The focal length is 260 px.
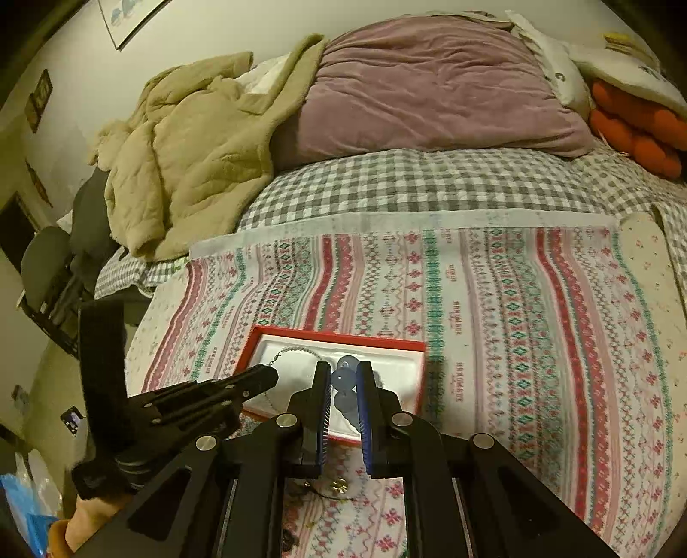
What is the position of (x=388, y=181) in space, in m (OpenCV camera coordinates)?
(0.071, -0.196, 0.395)

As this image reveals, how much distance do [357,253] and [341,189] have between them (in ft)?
0.436

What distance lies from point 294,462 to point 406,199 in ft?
1.242

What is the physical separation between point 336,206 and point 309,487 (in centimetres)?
38.3

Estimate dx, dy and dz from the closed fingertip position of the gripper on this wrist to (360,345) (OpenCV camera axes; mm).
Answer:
(13, 3, 113)

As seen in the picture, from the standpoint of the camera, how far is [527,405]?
0.193m

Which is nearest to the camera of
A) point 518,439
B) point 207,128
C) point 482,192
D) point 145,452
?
point 145,452

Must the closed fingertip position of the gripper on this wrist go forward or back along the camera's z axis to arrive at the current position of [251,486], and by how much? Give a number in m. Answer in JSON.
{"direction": "back", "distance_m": 0.081}

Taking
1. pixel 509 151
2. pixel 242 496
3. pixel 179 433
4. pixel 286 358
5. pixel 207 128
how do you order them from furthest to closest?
pixel 207 128
pixel 509 151
pixel 286 358
pixel 179 433
pixel 242 496

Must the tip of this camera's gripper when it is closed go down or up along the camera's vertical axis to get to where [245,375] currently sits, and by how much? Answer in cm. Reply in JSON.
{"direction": "down", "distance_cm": 2.1}

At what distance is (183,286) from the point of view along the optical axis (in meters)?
0.482

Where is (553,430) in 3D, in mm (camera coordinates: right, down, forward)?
(195, 119, 167)

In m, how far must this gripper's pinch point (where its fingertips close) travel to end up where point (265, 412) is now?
0.134

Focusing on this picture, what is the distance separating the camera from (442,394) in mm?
234

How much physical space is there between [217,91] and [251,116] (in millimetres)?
194

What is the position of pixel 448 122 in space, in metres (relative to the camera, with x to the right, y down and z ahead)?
(0.219, -0.380, 0.433)

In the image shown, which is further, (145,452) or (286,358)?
(286,358)

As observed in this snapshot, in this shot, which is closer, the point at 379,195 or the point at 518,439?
the point at 518,439

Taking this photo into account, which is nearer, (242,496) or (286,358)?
(242,496)

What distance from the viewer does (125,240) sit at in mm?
595

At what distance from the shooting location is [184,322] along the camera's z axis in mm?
418

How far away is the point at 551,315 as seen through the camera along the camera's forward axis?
23.2 cm

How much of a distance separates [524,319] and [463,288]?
0.272 feet

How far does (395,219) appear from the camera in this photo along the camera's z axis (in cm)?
35.3

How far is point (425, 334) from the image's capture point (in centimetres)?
27.4

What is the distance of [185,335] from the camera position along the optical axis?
1.288ft

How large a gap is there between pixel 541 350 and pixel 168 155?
934mm
